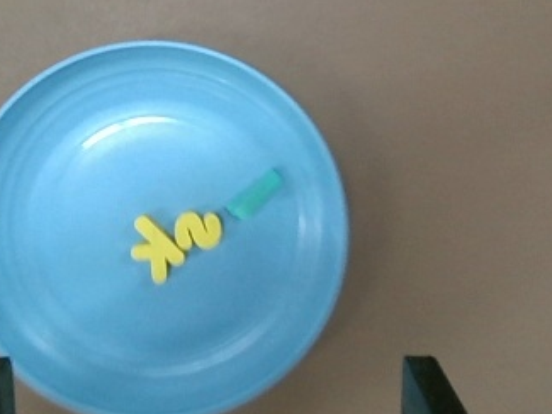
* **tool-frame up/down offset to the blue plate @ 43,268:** Down: 3.1 centimetres.
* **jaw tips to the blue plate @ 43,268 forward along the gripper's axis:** 17.9 centimetres.
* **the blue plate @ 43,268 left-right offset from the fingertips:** Left: 10.0 centimetres.
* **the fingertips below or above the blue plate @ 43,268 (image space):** Below.
